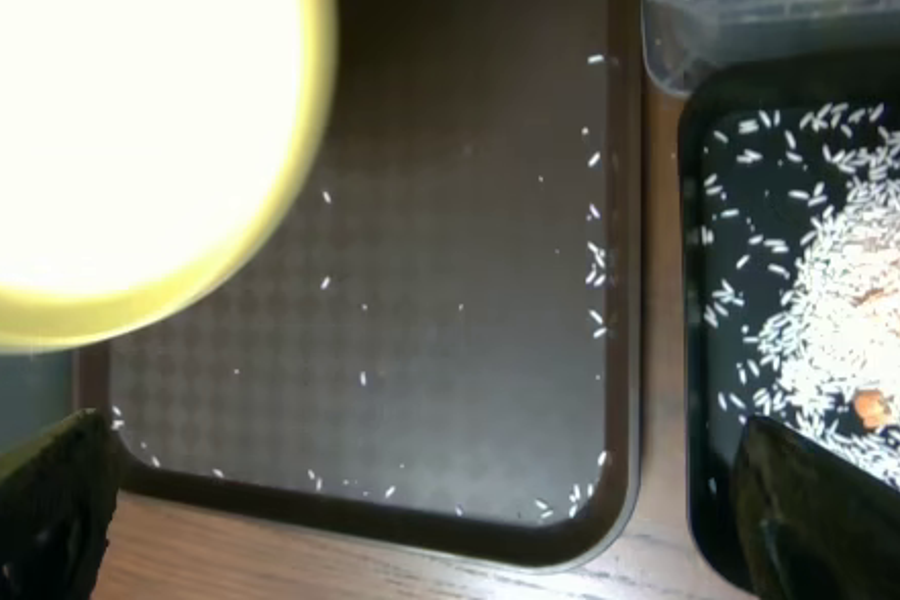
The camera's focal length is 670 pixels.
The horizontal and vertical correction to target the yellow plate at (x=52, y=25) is 10.9 centimetres to the left and 4.5 centimetres up.
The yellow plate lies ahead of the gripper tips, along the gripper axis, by 13.1 centimetres.
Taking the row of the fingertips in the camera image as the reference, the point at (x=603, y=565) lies below it.
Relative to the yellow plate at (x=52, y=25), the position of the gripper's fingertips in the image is lower.
